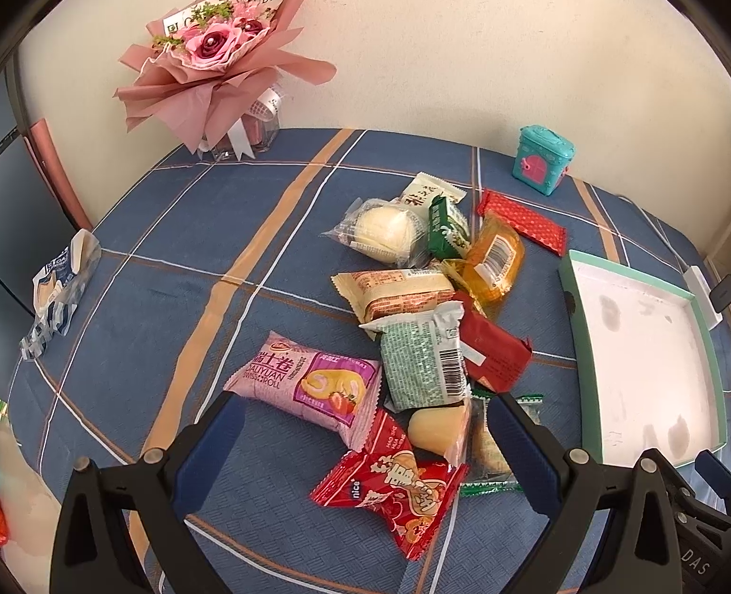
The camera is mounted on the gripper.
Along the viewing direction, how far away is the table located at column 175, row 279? Around 10.8 inches.
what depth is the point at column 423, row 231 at I'd estimate 10.5 inches.
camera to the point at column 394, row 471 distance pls Looks like 5.3 inches.
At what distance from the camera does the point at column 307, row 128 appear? Maybe 19.4 inches.
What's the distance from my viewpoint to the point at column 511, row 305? The depth is 9.8 inches.
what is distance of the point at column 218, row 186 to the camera It's about 15.0 inches away.
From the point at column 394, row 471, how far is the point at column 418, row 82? I'd say 20.4 inches.
